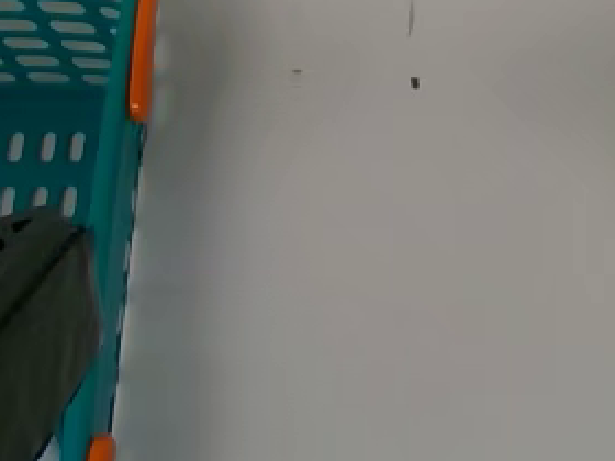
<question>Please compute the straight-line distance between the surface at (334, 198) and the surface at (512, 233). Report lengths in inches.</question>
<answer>3.3</answer>
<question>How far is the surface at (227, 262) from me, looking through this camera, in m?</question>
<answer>0.404</answer>
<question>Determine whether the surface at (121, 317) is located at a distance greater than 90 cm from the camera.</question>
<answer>nope</answer>
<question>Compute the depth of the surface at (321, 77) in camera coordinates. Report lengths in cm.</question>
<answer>42.5</answer>
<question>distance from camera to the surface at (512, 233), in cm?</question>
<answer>39.2</answer>
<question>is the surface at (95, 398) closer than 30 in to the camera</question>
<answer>yep</answer>
